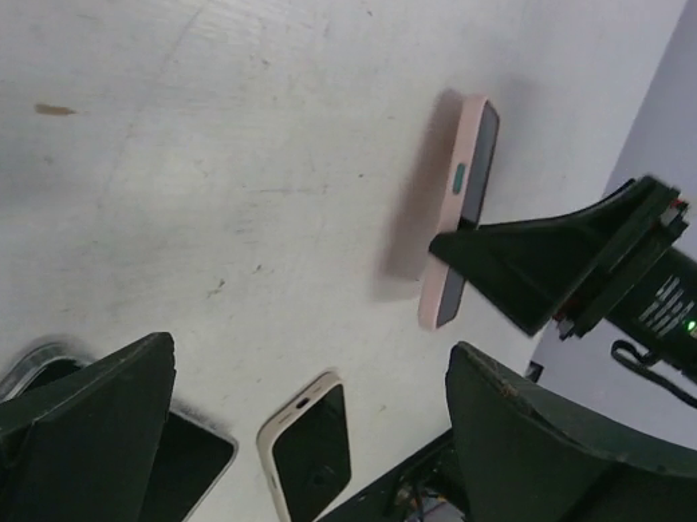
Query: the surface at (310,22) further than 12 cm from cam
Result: Yes.
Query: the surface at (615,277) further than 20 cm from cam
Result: Yes.
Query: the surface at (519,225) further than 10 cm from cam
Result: Yes.
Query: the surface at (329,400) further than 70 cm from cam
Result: No.
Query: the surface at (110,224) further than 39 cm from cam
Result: No.
